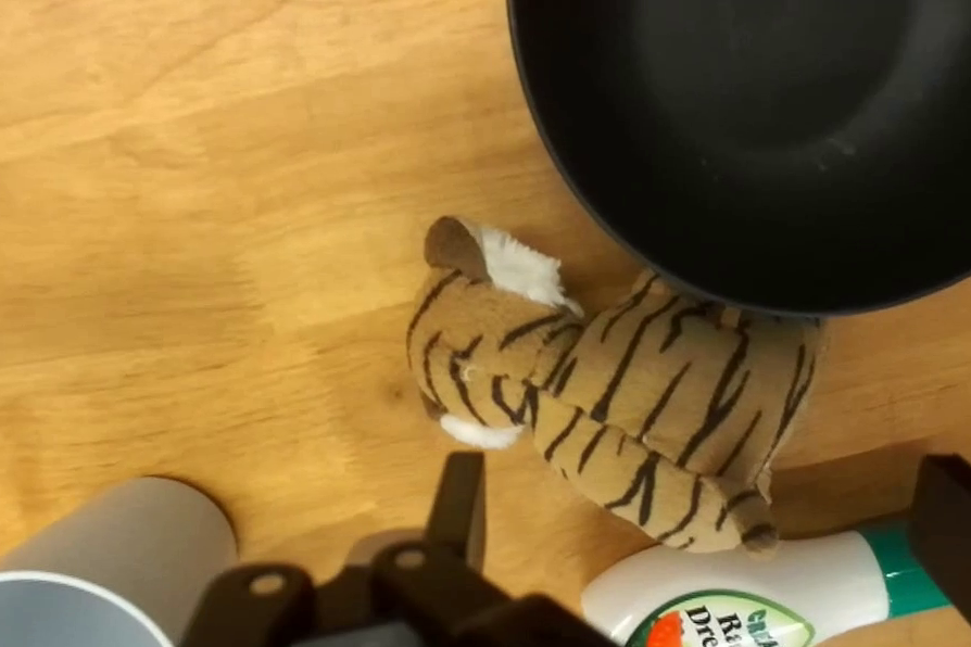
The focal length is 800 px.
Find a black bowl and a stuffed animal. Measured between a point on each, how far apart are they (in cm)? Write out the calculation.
Black bowl: pixel (805, 163), depth ≈ 26.5 cm
Stuffed animal: pixel (664, 391), depth ≈ 21.8 cm
Difference across the image ≈ 9.3 cm
Depth difference = 26.5 - 21.8 = 4.7 cm
Straight-line distance = sqrt(difference across the image^2 + depth difference^2) = sqrt(9.3^2 + 4.7^2) = 10.4 cm
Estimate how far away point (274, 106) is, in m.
0.262
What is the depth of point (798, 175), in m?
0.265
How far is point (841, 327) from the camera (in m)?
0.293
